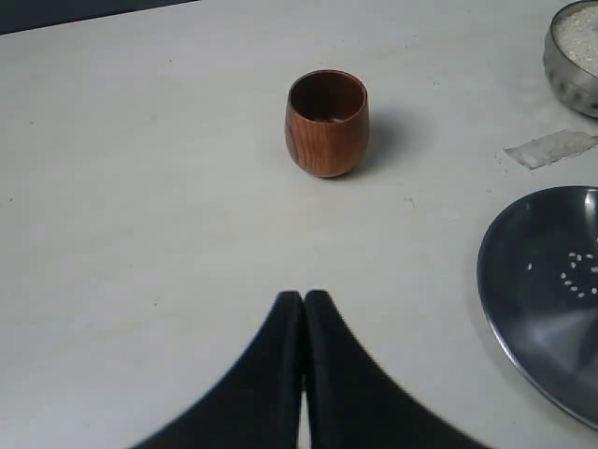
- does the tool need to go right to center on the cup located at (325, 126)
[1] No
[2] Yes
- 2
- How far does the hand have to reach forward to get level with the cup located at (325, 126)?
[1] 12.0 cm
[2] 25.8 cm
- 2
